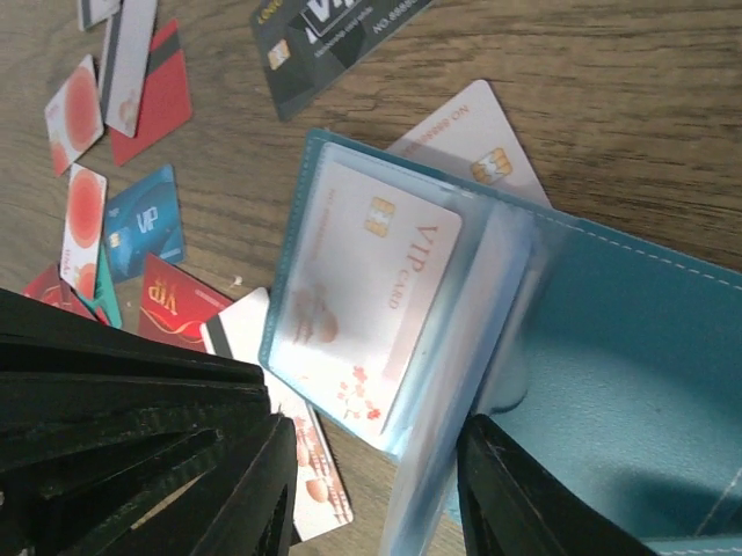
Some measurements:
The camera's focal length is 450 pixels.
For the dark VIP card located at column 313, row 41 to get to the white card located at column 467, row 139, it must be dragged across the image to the right.
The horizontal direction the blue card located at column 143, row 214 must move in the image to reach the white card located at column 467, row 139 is right.
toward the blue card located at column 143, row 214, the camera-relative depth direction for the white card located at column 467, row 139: farther
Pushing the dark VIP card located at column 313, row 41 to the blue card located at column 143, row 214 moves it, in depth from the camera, farther
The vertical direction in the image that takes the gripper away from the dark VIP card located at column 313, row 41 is down.
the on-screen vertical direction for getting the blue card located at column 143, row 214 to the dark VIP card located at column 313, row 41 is up
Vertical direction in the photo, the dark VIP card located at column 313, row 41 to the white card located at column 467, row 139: down.
